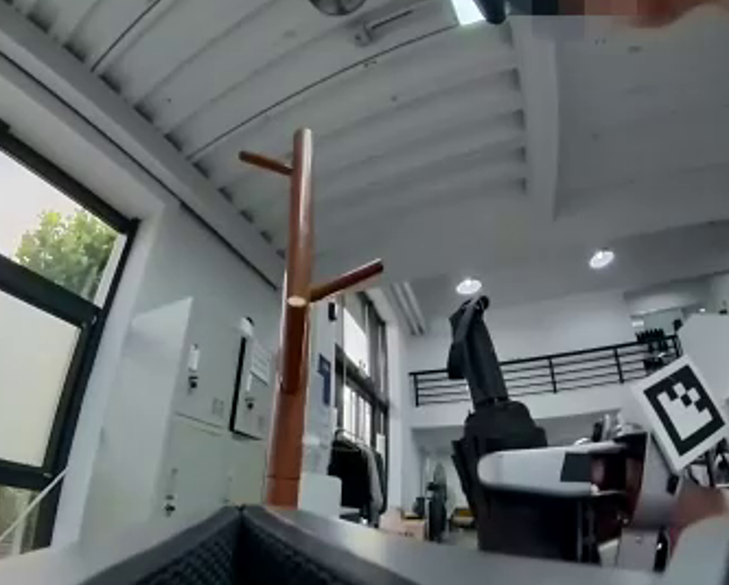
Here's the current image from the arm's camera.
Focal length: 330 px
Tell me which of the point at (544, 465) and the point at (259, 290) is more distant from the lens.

the point at (259, 290)

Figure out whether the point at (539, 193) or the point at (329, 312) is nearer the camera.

the point at (539, 193)

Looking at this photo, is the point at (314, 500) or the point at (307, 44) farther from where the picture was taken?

the point at (314, 500)

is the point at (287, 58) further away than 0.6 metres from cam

yes

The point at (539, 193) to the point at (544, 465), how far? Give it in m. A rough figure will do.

2.3 metres

